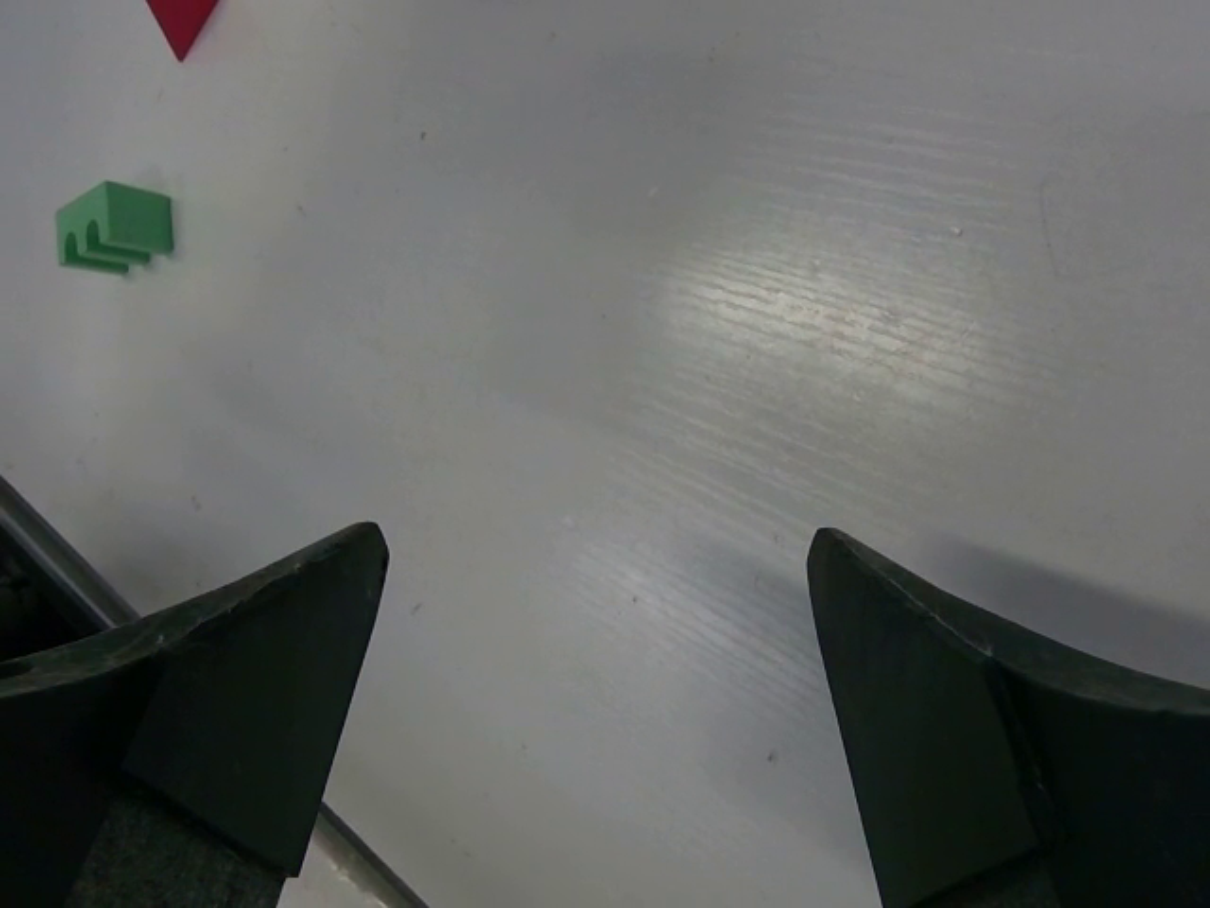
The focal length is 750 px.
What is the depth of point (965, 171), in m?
0.178
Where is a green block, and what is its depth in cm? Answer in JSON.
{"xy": [120, 226], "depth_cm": 35.8}
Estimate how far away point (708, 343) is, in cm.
21.6
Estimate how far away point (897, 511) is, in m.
0.188
